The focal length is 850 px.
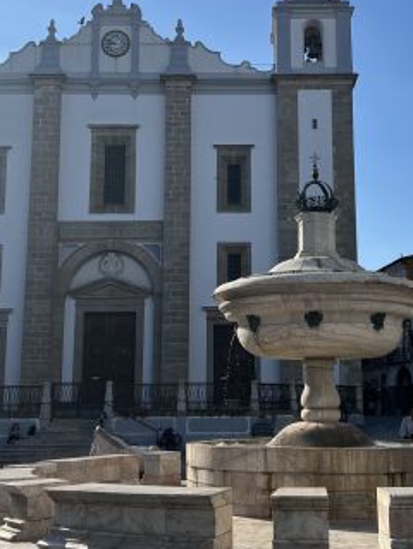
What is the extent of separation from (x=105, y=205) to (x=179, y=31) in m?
6.85

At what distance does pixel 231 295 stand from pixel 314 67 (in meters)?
21.0

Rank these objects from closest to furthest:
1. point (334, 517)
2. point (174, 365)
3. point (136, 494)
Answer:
1. point (136, 494)
2. point (334, 517)
3. point (174, 365)

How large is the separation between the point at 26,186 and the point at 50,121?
236cm

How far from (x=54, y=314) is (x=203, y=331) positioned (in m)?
4.86

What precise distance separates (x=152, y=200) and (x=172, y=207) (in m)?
0.88

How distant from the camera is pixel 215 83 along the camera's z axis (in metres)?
29.3

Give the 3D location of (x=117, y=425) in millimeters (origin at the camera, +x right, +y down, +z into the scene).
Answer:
(-2348, 4011, 23134)

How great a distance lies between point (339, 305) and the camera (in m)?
9.28

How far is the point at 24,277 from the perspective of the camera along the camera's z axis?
28.1 meters

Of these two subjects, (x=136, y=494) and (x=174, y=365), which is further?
(x=174, y=365)

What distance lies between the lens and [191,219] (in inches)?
1116

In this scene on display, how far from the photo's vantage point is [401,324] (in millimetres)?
10168

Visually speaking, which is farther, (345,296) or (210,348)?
(210,348)

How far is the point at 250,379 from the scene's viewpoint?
27.0 metres

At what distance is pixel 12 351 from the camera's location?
2776 cm

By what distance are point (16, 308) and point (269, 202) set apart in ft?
29.4

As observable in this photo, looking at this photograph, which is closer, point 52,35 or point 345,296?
point 345,296

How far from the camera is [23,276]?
28235mm

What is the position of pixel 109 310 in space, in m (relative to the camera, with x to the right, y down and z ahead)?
(-3.16, 1.16, 28.12)

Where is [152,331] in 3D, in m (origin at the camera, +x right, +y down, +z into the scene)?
(-1.74, 1.82, 27.87)

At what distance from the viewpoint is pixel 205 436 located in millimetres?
23530

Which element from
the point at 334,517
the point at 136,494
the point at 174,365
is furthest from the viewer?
the point at 174,365
